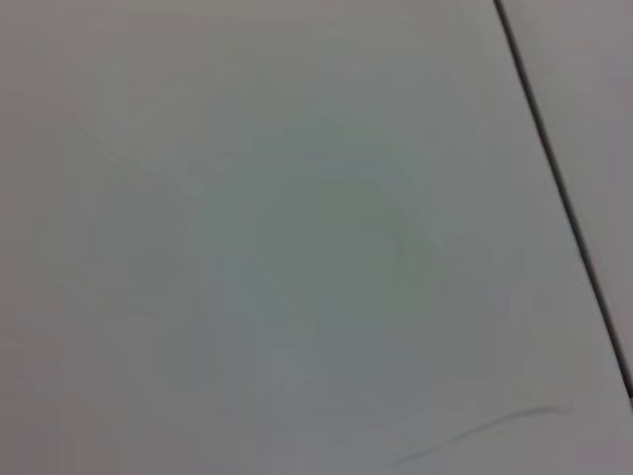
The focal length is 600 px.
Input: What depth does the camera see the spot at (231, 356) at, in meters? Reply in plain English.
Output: The spot at (231, 356) has a depth from the camera of 0.278 m.
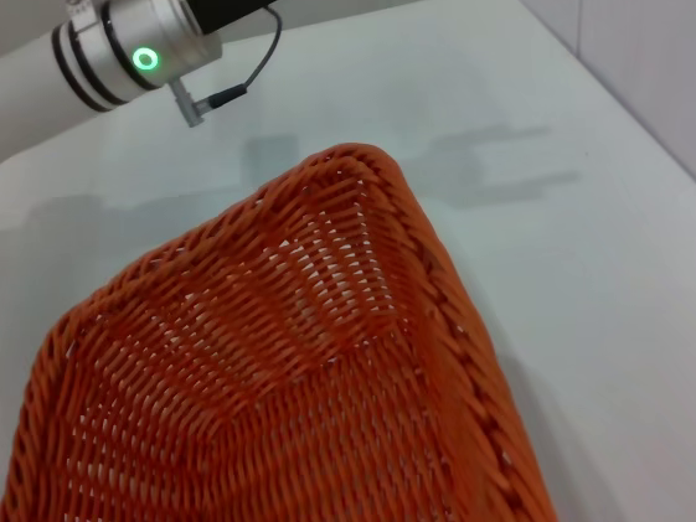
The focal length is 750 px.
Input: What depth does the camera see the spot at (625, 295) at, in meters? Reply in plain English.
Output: The spot at (625, 295) has a depth from the camera of 0.491 m.
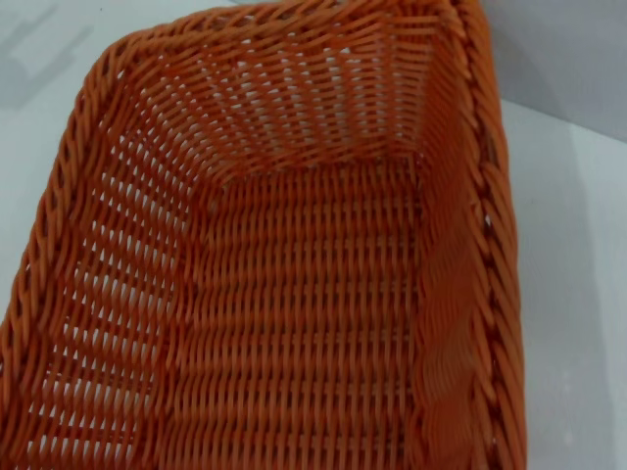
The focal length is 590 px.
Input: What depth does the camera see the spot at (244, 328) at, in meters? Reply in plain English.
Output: The spot at (244, 328) has a depth from the camera of 0.334 m.
